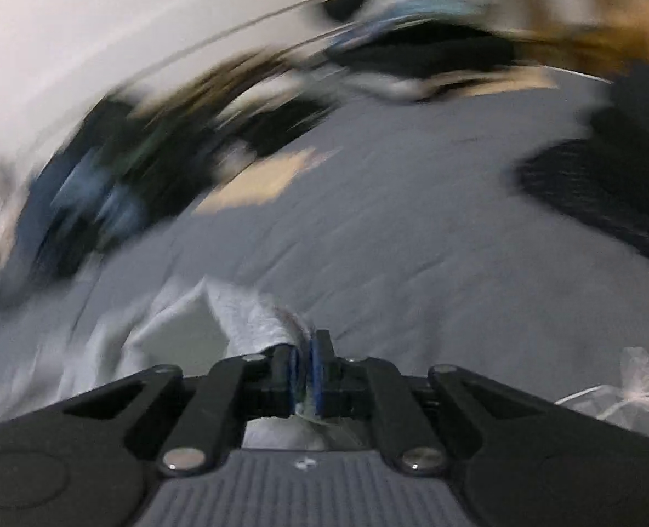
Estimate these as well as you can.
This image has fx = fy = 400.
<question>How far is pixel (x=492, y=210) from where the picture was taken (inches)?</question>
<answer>Roughly 14.8 in.</answer>
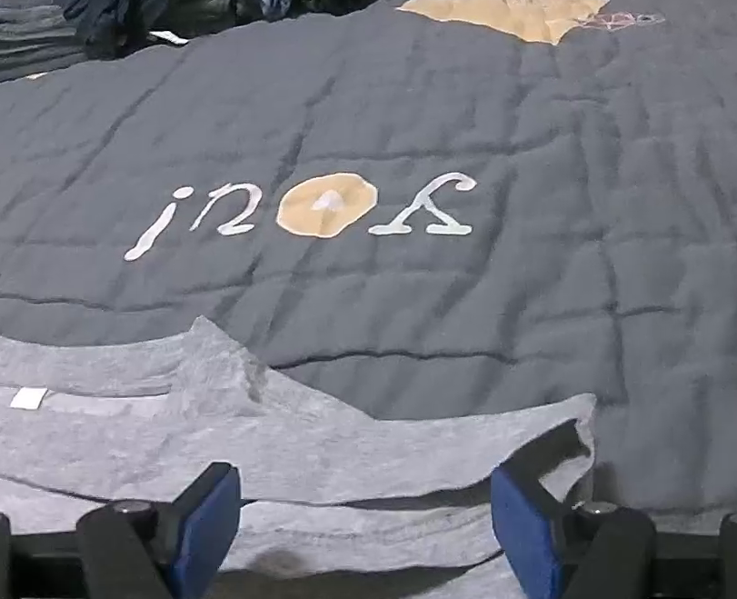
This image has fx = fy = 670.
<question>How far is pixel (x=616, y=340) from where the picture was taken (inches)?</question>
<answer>Roughly 10.9 in.</answer>
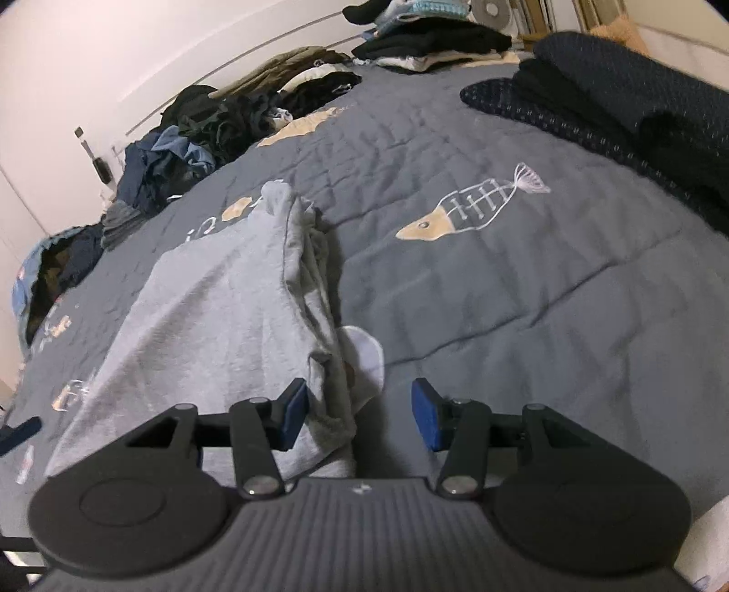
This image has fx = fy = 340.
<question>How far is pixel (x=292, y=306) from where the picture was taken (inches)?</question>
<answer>Roughly 7.2 in.</answer>
